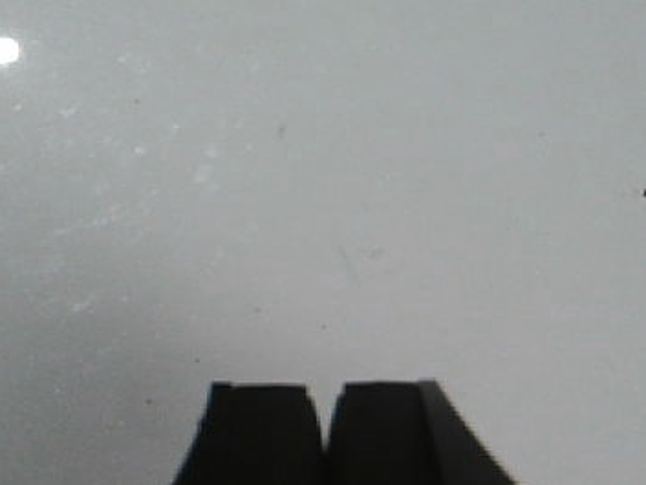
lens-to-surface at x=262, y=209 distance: 34.6 cm
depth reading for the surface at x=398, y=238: 34.9 cm
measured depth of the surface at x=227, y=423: 10.2 cm
